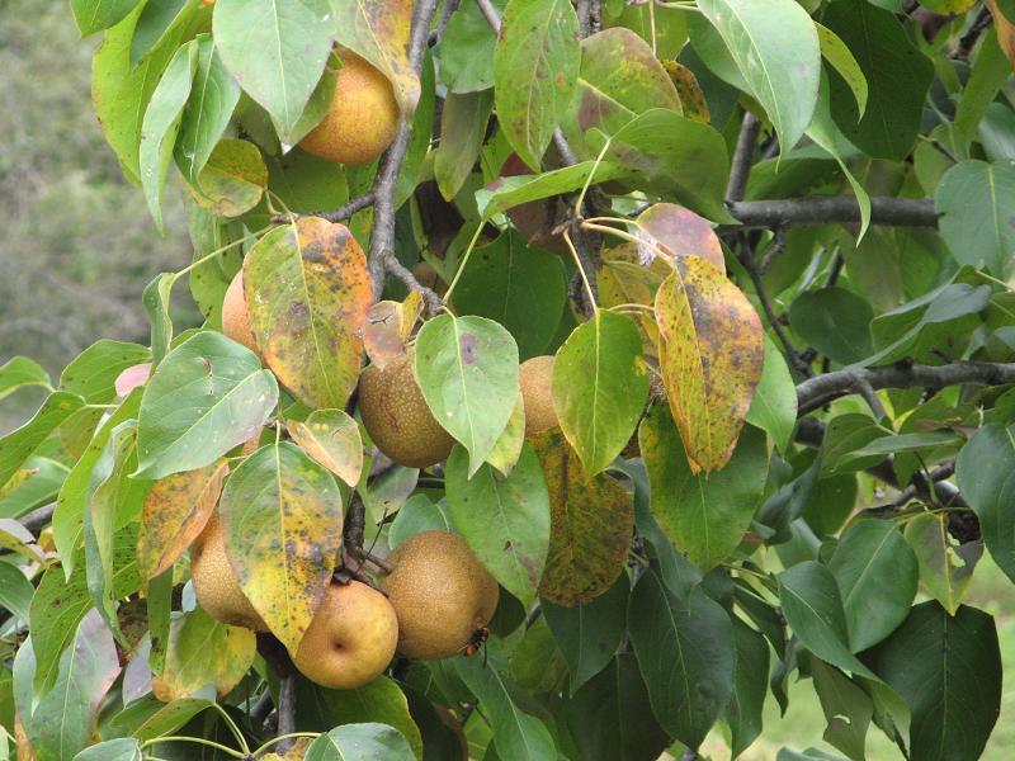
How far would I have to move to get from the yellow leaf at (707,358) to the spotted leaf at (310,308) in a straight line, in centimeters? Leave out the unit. 19.2
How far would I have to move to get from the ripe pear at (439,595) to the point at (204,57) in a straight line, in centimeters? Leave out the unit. 29.7
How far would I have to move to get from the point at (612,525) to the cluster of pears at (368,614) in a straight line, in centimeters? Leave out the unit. 16.4
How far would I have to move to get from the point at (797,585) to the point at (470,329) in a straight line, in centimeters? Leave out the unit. 37.6
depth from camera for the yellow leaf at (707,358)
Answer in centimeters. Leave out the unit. 95.5
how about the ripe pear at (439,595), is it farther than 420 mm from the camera yes
